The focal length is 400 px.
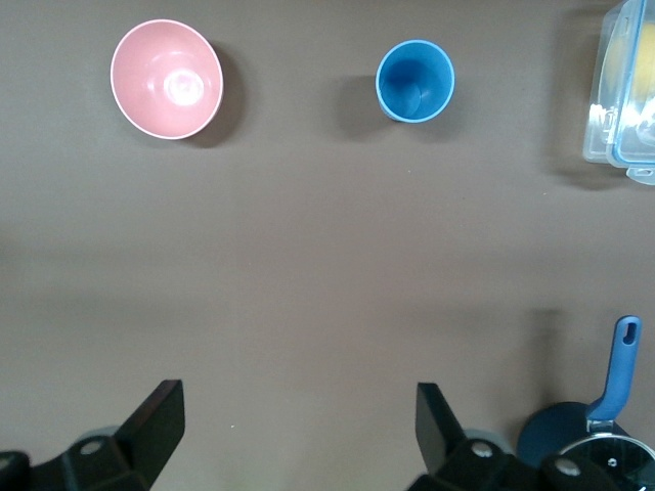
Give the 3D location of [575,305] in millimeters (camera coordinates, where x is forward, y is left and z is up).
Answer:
(572, -358, -85)

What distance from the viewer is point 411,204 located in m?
0.55

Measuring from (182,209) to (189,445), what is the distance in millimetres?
381

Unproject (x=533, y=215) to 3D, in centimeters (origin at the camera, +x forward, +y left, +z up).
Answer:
(54.7, -28.3, 4.4)

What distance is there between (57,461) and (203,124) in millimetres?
437

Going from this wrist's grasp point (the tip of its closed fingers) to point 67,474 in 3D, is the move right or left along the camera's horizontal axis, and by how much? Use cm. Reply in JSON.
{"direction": "left", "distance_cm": 5.3}

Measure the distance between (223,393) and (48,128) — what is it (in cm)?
45.4

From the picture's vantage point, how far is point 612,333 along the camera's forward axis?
22.81 inches

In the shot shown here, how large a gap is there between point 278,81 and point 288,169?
0.11 meters

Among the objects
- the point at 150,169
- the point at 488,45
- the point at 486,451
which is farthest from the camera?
the point at 150,169

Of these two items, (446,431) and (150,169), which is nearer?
(446,431)

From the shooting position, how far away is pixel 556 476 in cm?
9.2

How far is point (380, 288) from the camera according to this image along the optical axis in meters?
0.57

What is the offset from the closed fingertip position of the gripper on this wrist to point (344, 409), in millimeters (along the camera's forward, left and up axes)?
(449, -33, -193)

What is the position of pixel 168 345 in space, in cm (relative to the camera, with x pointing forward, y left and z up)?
(59.8, 24.5, -14.9)

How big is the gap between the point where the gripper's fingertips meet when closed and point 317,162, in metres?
0.41

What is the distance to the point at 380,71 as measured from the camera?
0.42 meters

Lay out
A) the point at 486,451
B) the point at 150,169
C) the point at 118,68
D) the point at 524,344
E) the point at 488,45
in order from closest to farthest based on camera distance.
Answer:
the point at 486,451
the point at 118,68
the point at 488,45
the point at 150,169
the point at 524,344

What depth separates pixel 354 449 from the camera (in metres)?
0.63

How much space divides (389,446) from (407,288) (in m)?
0.26

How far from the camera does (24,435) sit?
2.082 ft

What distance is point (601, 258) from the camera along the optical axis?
55.7 centimetres

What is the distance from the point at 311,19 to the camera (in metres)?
0.50

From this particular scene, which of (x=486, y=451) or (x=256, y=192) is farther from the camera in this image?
(x=256, y=192)

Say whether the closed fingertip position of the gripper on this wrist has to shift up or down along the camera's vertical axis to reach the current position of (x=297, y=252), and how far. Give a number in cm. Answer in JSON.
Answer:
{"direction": "up", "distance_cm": 5.3}

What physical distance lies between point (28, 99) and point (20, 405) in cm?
46.9

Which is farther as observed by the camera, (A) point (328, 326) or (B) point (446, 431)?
(A) point (328, 326)
